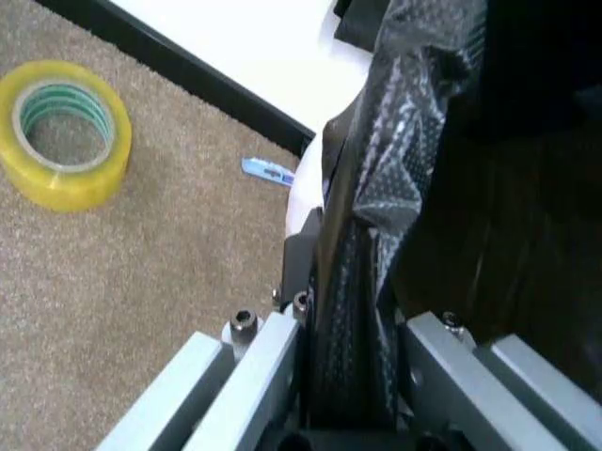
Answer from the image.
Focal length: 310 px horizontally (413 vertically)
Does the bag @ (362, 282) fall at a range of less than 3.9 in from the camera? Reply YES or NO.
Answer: YES
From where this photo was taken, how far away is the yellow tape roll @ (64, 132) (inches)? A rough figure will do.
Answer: 14 in
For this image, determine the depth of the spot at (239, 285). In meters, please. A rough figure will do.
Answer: 0.43 m
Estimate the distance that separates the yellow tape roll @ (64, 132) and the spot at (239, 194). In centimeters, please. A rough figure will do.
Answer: 23 cm
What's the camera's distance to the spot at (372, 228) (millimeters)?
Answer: 74 mm
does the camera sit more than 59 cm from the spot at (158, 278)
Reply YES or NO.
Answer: NO
